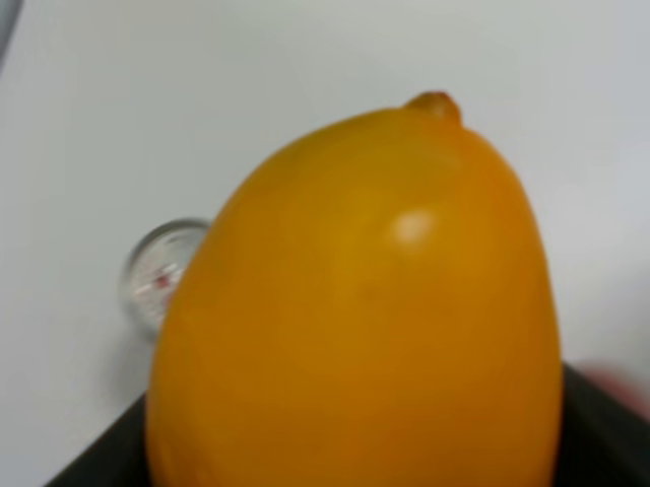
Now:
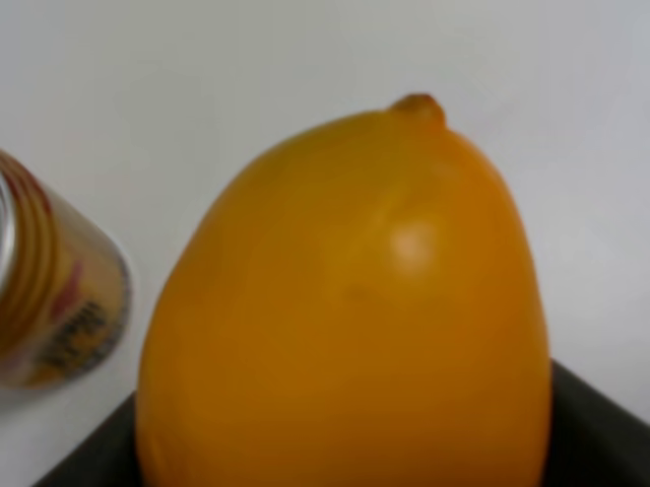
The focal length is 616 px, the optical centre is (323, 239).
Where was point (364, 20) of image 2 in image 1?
[381, 98]
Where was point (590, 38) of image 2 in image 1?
[526, 60]
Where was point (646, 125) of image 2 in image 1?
[580, 102]
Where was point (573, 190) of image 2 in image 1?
[544, 157]
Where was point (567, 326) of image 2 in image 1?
[565, 240]
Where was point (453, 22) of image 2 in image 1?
[437, 80]
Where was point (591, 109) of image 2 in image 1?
[541, 104]
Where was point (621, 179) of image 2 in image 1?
[573, 141]
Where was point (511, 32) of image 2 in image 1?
[475, 74]
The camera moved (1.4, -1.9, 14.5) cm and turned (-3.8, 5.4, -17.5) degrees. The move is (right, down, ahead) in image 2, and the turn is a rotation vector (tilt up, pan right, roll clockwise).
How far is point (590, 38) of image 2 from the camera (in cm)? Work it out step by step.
Same point in image 1: (526, 60)
Lens distortion: small
Corrected for the turn = (526, 60) rotated by (3.8, -5.4, 17.5) degrees = (517, 82)
Shift in x = 517 - 590 = -73 px
Pixels from centre = 517 - 323 = 194 px
Depth = (focal length * move right - pixels from centre * move ahead) / shift = (616 * 1.4 - 194 * 14.5) / (-73) = (862.4 - 2813) / (-73) = -1950.6 / (-73) = 26.7 cm
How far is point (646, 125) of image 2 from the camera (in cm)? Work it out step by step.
Same point in image 1: (580, 102)
Lens distortion: small
Corrected for the turn = (580, 102) rotated by (3.8, -5.4, 17.5) degrees = (552, 139)
Shift in x = 552 - 646 = -94 px
Pixels from centre = 552 - 323 = 229 px
Depth = (focal length * move right - pixels from centre * move ahead) / shift = (616 * 1.4 - 229 * 14.5) / (-94) = (862.4 - 3320.5) / (-94) = -2458.1 / (-94) = 26.1 cm
